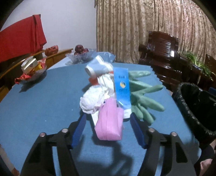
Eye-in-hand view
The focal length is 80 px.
Operator: Does the pink packet at pixel x=109, y=120 measure less than 0.9 in from side to side? Return JSON.
Robot: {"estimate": false}
Operator: Identify whichever of the blue tube at pixel x=122, y=88 and the pink packet at pixel x=109, y=120 lies farther from the camera. Return JSON.
Robot: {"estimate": "blue tube"}
